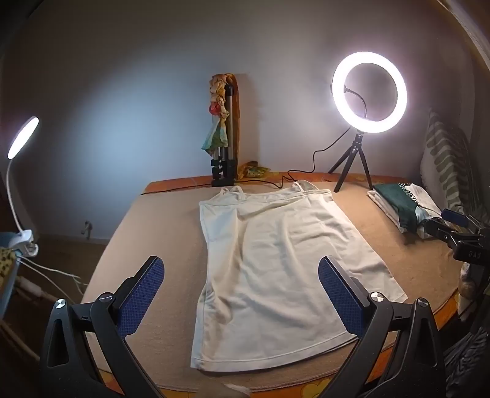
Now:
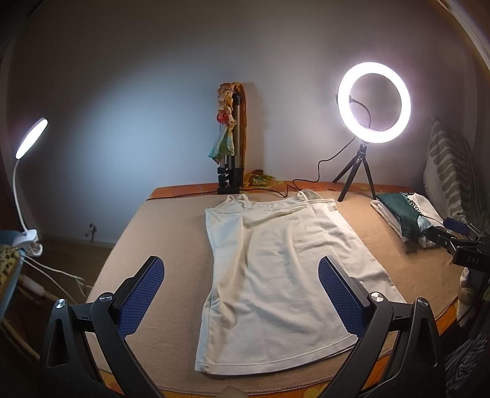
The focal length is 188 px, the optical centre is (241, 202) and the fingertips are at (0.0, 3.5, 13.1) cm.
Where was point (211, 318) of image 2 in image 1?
[206, 314]
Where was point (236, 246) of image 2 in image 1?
[231, 239]
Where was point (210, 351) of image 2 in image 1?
[205, 347]
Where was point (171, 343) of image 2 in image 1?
[166, 340]
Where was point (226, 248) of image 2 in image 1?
[221, 241]
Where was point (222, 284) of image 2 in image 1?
[217, 278]
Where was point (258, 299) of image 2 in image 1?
[254, 293]
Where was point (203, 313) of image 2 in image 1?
[197, 308]
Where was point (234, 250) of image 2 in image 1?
[229, 243]
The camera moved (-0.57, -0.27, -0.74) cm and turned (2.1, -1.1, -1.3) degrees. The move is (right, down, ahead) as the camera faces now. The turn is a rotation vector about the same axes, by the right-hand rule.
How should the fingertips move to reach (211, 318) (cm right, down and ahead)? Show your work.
In image 1: (206, 314)
Lens distortion: too large to triangulate
Depth by eye ≈ 21.5 cm
Right of the camera ≈ -4.0 cm
Down from the camera ≈ 15.7 cm
Offset = (right, down, depth) − fingertips = (-4.0, 15.7, 21.5) − (0.0, 3.5, 13.1) = (-4.0, 12.2, 8.4) cm
Between the fingers? no
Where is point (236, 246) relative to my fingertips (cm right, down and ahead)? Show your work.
In image 1: (231, 239)
Lens distortion: small
Corrected for the turn = (231, 239) rotated by (-2.1, 1.1, 1.3) degrees = (234, 246)
Parallax in x = 234 − 236 = -2 px, too small to triangulate
Depth by eye ≈ 33.8 cm
Right of the camera ≈ -0.8 cm
Down from the camera ≈ 8.2 cm
Offset = (right, down, depth) − fingertips = (-0.8, 8.2, 33.8) − (0.0, 3.5, 13.1) = (-0.8, 4.7, 20.7) cm
Between the fingers? no
